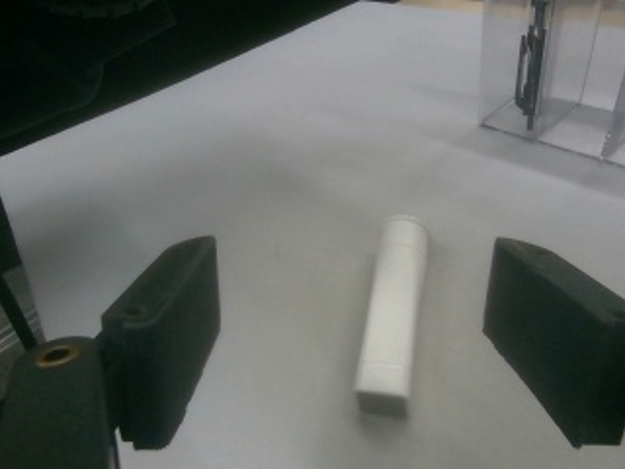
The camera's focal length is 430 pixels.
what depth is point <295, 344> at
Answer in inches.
Estimated at 7.5 inches.
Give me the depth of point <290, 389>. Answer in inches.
It's 6.9 inches away.
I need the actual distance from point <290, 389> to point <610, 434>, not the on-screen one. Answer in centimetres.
Somewhere around 12.5 centimetres.
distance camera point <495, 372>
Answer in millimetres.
164 millimetres from the camera.
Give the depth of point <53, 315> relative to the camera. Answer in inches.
About 9.3 inches.
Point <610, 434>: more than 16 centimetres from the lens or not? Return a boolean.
false
